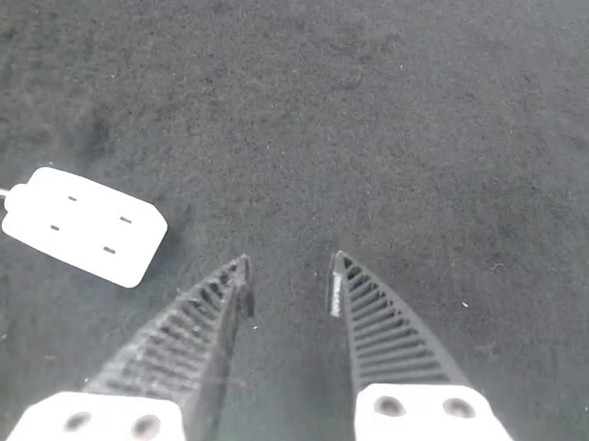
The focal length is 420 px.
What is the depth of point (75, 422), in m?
0.073
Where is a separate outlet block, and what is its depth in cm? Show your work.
Position in the image: (86, 226)
Edges: (62, 261), (95, 182)
Span in pixels = √((95 - 62)² + (261 - 182)²) = 86 px
Real span ≈ 3.1 cm
Depth = focal length · real span / span in pixels = 420 · 3.1 / 86 = 15.1 cm
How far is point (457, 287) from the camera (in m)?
0.172
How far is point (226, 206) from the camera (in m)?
0.176
